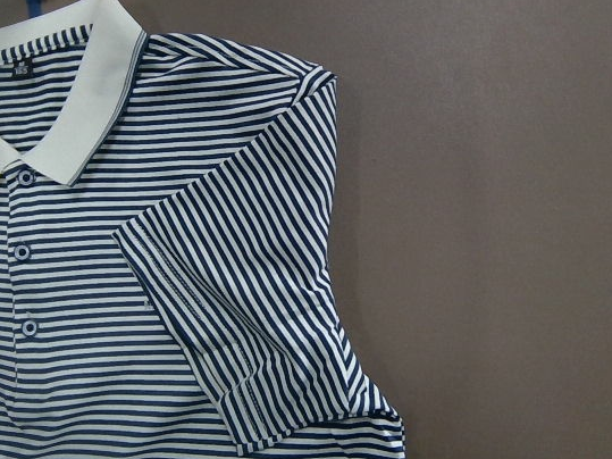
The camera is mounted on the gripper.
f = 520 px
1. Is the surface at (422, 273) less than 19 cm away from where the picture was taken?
no
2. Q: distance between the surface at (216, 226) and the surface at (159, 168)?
about 5.5 cm
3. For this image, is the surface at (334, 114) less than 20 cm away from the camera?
no
